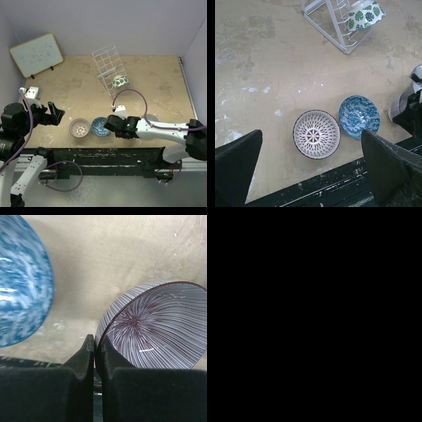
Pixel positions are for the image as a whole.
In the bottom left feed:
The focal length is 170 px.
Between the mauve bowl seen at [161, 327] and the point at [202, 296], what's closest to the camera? The point at [202, 296].
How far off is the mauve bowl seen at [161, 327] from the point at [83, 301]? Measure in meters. 0.093 m.
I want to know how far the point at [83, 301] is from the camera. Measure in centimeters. 19.8 cm.
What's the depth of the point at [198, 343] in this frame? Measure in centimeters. 17.6 cm.
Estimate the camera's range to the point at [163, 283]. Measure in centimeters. 13.1 cm.
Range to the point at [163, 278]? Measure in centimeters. 19.8 cm.
